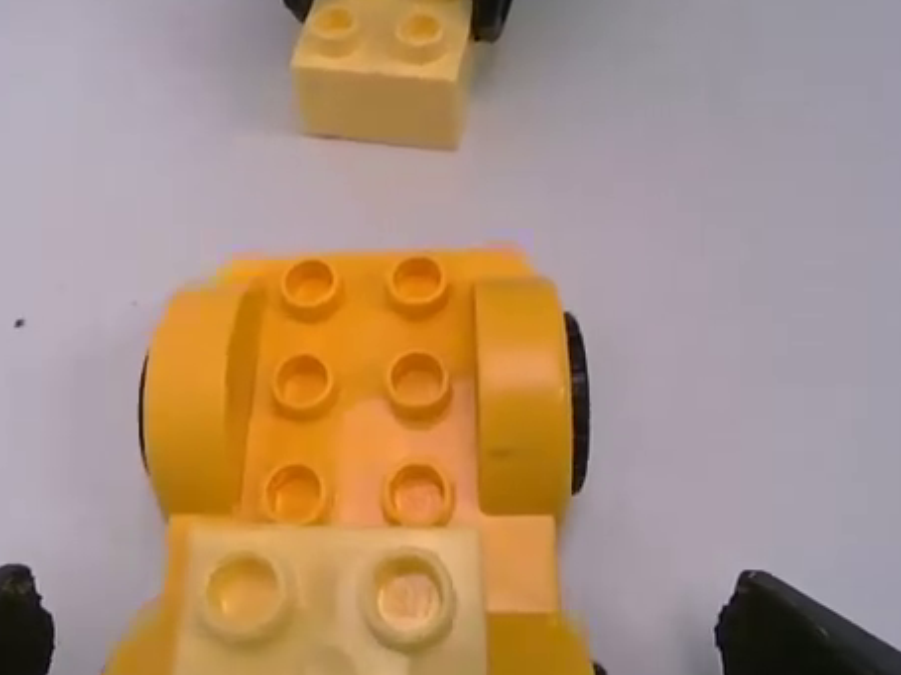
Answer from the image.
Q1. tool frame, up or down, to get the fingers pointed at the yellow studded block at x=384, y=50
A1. up

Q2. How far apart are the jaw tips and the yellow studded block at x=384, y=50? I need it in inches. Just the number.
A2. 4.0

